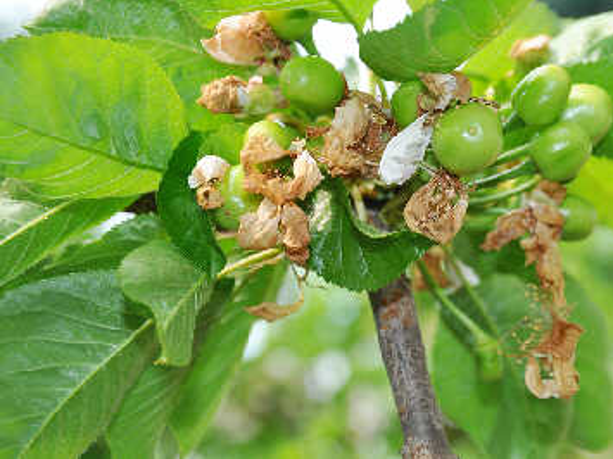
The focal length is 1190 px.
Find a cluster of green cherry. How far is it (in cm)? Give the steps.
Pixel: (458, 133)
Edges: (247, 113), (600, 140)
Span in pixels = sqrt((600 - 247)**2 + (140 - 113)**2) = 354 px
Real span ~ 6.8 cm
Depth = focal length * real span / span in pixels = 1190 * 6.8 / 354 = 22.9 cm
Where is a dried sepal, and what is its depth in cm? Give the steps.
Pixel: (356, 137)
Edges: (342, 176), (372, 97)
Span in pixels = sqrt((372 - 342)**2 + (176 - 97)**2) = 85 px
Real span ~ 1.6 cm
Depth = focal length * real span / span in pixels = 1190 * 1.6 / 85 = 22.4 cm
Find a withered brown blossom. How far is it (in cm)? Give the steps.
Pixel: (549, 275)
Edges: (534, 190), (560, 397)
Span in pixels = sqrt((560 - 534)**2 + (397 - 190)**2) = 209 px
Real span ~ 4.2 cm
Depth = focal length * real span / span in pixels = 1190 * 4.2 / 209 = 23.9 cm
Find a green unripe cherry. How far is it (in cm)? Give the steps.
Pixel: (468, 138)
Edges: (441, 164), (496, 113)
Span in pixels = sqrt((496 - 441)**2 + (164 - 113)**2) = 75 px
Real span ~ 1.4 cm
Depth = focal length * real span / span in pixels = 1190 * 1.4 / 75 = 22.2 cm
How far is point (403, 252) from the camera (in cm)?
22.1
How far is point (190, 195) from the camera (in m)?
0.217
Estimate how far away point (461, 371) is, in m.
0.280
